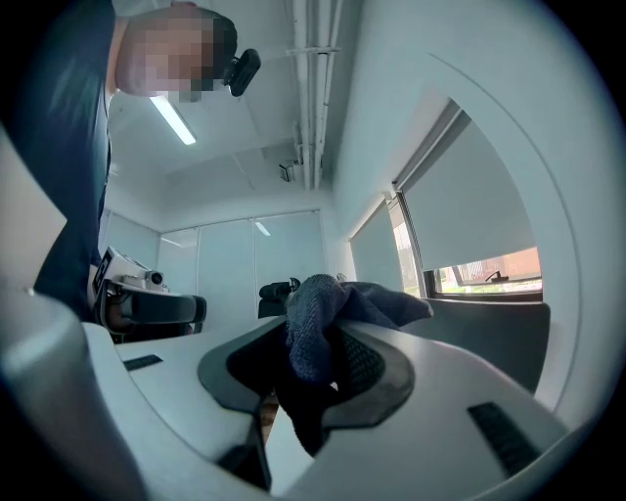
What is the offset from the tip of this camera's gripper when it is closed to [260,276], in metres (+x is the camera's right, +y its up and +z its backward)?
(-0.889, -0.457, -2.363)

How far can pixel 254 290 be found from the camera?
7.917 ft

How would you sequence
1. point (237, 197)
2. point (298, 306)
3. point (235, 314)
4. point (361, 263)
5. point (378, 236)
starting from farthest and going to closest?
1. point (237, 197)
2. point (235, 314)
3. point (361, 263)
4. point (378, 236)
5. point (298, 306)

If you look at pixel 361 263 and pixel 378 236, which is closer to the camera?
pixel 378 236

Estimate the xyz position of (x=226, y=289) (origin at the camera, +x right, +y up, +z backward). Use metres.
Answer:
(-1.545, -0.758, -2.397)

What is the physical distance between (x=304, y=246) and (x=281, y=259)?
0.480 metres

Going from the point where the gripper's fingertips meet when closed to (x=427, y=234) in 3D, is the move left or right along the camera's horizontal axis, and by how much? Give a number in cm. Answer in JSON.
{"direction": "right", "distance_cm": 71.5}

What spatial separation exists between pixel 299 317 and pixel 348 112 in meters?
1.940

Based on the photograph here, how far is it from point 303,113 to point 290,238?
1899 mm

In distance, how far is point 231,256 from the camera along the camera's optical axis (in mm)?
2536

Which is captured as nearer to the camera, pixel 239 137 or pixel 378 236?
pixel 378 236

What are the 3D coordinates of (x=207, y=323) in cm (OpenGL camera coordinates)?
(-194.7, -142.5, -224.3)

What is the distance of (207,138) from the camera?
7.148ft

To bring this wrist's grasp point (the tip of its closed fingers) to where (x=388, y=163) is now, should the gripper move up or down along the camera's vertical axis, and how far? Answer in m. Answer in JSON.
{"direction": "up", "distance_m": 0.590}

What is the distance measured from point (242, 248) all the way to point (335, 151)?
236.9cm

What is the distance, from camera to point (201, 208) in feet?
8.853

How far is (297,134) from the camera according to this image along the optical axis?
1924 mm

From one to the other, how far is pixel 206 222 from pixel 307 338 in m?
3.405

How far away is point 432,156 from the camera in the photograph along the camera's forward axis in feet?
1.926

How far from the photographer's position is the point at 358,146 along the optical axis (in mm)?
1197

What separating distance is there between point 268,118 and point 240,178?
4.438ft

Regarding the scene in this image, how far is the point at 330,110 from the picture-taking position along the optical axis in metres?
1.813

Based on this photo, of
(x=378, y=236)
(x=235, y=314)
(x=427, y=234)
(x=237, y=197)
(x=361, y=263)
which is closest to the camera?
(x=427, y=234)

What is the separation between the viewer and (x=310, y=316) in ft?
0.256

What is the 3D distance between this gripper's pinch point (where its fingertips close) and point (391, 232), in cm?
120.1

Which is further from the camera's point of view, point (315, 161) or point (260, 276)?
point (260, 276)

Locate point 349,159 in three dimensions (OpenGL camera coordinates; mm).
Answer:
(431, 1012, -1522)
